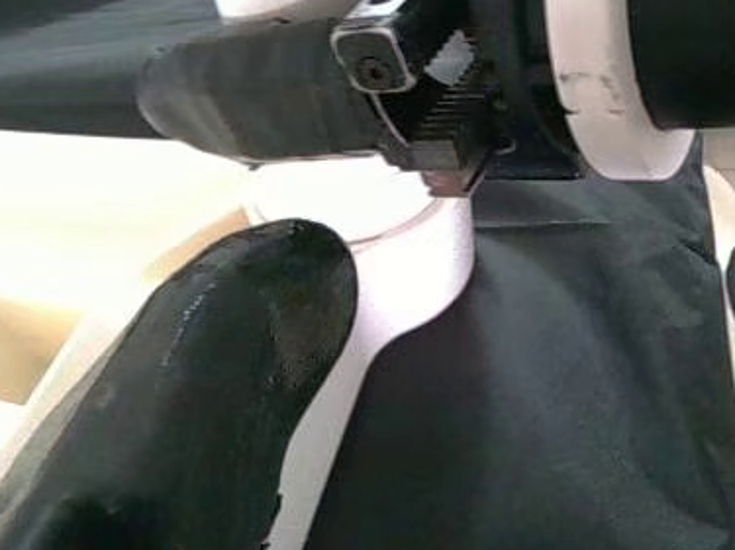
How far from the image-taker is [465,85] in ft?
0.385

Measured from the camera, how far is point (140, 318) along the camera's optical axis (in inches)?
2.96

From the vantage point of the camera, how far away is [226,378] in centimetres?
7.2

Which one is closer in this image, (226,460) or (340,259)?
(226,460)

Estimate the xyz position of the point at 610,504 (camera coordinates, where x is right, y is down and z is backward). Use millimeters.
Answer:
(64, 60, -203)

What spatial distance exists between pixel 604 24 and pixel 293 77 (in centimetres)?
5.4

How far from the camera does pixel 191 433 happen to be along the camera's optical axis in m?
0.067

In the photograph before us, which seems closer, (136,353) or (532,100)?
(136,353)

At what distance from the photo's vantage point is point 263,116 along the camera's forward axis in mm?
137

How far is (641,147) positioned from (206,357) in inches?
2.71

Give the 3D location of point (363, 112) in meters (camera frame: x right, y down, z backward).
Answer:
(0.000, -0.025, -0.123)

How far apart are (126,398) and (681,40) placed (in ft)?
0.247

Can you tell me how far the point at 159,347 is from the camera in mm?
70

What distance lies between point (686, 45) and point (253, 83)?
7.2 centimetres

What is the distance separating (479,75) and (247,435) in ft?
0.218

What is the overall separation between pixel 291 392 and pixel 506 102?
55 mm

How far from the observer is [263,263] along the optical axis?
0.085 m

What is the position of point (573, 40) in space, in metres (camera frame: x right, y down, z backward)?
(0.027, -0.031, -0.098)

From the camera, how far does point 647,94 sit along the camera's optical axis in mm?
102

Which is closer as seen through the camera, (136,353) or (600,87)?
(136,353)

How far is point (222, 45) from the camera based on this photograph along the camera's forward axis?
0.141 metres
